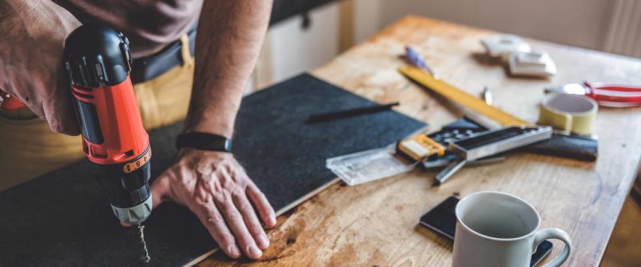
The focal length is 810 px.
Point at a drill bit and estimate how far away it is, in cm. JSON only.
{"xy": [144, 244], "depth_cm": 95.5}
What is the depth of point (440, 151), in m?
1.110
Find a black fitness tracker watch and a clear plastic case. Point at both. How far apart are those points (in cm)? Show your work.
Black fitness tracker watch: pixel (203, 141), depth ~ 109.3 cm
Clear plastic case: pixel (368, 165), depth ~ 111.7 cm
Offset across the image ~ 22.6 cm
Depth offset = 111.7 - 109.3 = 2.4 cm
Total distance = sqrt(offset across the image**2 + depth offset**2) = sqrt(22.6**2 + 2.4**2) = 22.7 cm
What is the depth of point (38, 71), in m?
0.865
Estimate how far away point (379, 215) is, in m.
1.021
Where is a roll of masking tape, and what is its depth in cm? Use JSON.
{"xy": [568, 113], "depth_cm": 120.0}
